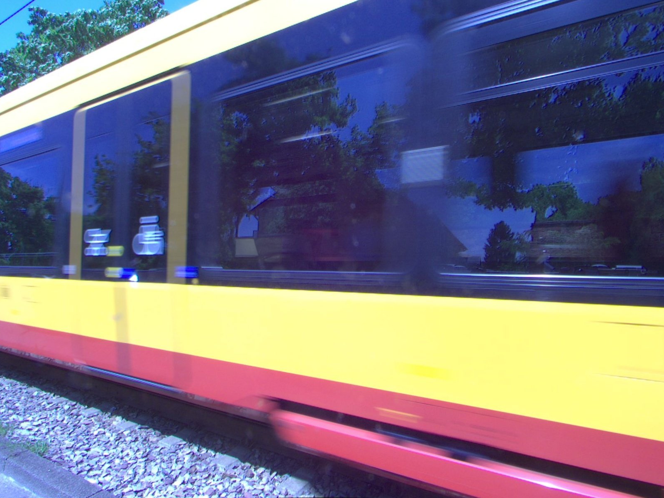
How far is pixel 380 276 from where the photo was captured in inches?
84.6

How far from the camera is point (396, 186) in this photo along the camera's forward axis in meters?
2.14

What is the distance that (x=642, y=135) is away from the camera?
367 centimetres

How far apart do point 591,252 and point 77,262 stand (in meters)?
4.53

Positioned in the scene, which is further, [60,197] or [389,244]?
[60,197]

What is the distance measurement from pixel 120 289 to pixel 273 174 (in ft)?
9.12

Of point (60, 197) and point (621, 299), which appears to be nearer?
point (621, 299)

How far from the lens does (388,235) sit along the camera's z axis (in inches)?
88.0

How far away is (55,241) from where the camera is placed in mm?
3944

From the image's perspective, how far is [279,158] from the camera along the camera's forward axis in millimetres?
5304

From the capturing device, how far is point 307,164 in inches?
210

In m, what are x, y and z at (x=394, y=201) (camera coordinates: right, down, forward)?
(0.33, -0.24, 2.18)

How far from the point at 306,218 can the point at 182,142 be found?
2250mm

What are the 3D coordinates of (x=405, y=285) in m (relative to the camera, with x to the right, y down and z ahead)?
(0.37, 0.18, 2.07)

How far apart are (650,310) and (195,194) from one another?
10.5ft

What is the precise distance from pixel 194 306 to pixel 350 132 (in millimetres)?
1604

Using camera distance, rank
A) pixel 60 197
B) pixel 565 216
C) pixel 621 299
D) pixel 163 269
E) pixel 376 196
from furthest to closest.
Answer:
1. pixel 60 197
2. pixel 163 269
3. pixel 376 196
4. pixel 565 216
5. pixel 621 299

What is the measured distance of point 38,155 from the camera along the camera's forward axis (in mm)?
4264

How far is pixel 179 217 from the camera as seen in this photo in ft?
10.4

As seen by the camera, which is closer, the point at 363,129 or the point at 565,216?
the point at 565,216

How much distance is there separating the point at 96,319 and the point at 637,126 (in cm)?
503

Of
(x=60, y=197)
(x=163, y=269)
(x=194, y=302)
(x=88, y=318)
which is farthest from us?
(x=60, y=197)

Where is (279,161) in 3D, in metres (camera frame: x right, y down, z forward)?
(-0.68, -1.09, 5.29)
